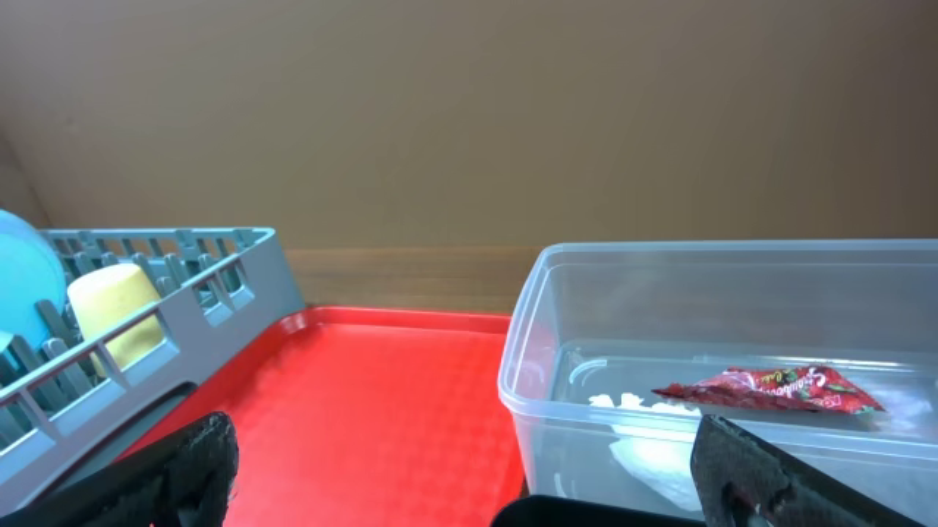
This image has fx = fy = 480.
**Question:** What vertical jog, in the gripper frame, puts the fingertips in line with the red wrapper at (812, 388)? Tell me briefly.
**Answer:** Move 13.6 centimeters down.

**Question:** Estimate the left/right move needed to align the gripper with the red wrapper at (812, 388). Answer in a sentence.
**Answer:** With respect to the gripper tips, the lateral displacement of the red wrapper at (812, 388) is 23.0 centimeters right.

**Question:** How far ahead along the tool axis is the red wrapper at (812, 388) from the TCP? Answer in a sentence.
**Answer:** Moving straight along its axis, the tool tip reaches the level of the red wrapper at (812, 388) after 18.0 centimeters.

